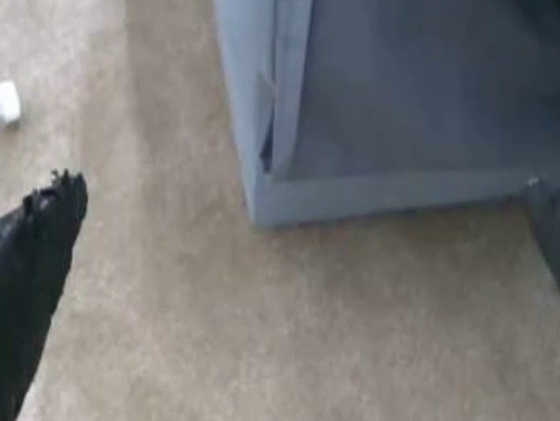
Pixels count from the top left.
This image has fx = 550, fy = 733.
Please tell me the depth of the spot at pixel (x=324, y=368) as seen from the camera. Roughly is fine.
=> 19 in.
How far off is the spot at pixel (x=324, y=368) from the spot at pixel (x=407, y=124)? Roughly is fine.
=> 7 in.
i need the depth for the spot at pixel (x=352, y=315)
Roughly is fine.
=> 20 in.
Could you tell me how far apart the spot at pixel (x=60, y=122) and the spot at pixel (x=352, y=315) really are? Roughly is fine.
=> 15 in.
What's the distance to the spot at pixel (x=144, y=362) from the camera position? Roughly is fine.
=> 19 in.
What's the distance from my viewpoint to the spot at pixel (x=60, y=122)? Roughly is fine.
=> 25 in.
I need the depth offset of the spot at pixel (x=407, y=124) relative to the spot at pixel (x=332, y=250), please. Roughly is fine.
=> -7 in.
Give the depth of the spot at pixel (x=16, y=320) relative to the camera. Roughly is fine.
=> 4 in.
